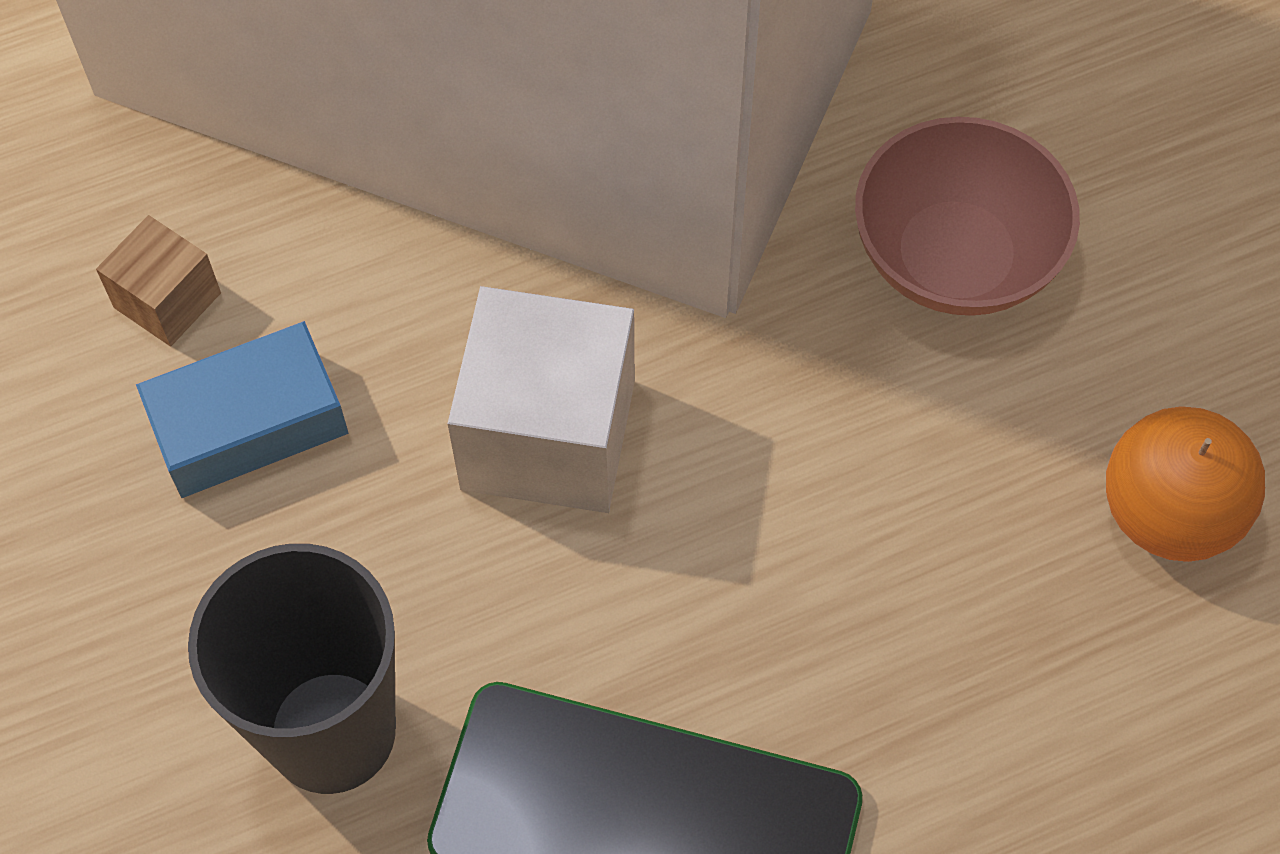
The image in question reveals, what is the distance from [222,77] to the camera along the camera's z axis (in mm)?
880

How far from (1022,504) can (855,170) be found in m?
0.173

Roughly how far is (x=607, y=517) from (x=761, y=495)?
0.209 feet

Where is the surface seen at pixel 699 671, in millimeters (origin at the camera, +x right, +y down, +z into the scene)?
(23, 96, 818)

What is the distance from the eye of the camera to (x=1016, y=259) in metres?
0.895

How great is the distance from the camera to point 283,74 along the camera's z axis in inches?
33.78

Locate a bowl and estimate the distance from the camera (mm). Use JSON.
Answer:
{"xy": [966, 215], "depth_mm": 906}

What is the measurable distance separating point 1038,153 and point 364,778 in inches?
15.03

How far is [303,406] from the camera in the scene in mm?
838

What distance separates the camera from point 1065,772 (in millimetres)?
799

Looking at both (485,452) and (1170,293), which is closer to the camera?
(485,452)

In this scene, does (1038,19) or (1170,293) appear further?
(1038,19)

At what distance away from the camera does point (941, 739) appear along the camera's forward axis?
0.805 m

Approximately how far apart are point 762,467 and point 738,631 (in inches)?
2.86

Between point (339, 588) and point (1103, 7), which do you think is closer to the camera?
point (339, 588)

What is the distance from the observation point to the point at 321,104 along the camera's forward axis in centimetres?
86.7

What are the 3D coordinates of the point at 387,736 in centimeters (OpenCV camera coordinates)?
(-9.4, 11.5, 77.7)

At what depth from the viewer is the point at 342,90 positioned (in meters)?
0.850
